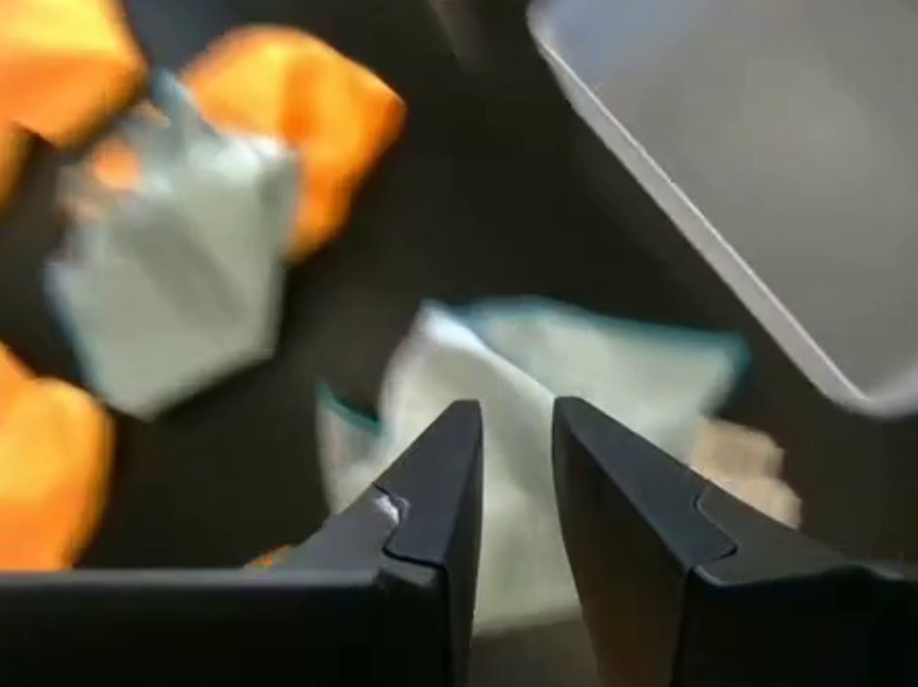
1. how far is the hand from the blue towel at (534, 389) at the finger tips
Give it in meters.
0.218 meters
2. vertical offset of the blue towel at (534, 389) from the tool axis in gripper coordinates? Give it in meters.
down 0.091 meters
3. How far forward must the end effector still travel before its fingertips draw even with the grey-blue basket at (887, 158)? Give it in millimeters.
252 millimeters
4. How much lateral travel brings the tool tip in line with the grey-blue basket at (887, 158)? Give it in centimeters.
right 20.1 centimeters
